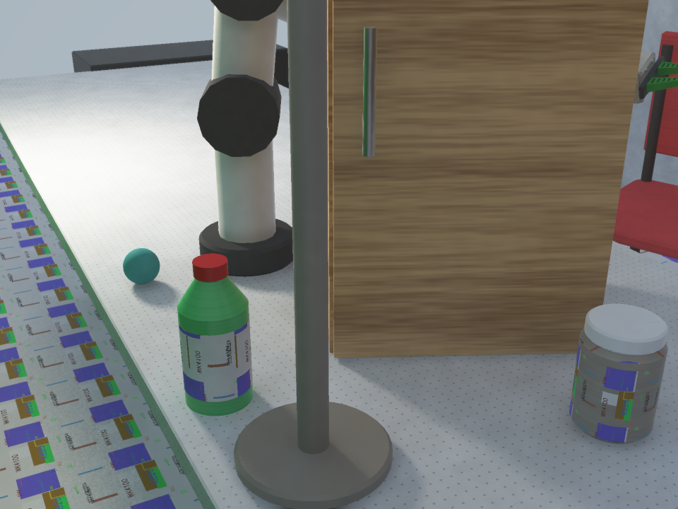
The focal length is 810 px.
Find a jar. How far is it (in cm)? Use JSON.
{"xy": [619, 372], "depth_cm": 65.1}
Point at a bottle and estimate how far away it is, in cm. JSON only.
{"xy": [215, 340], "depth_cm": 68.8}
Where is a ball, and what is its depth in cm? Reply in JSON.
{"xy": [141, 266], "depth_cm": 93.8}
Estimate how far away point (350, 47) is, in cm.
68.2
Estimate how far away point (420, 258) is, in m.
0.764
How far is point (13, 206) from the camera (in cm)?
329.9
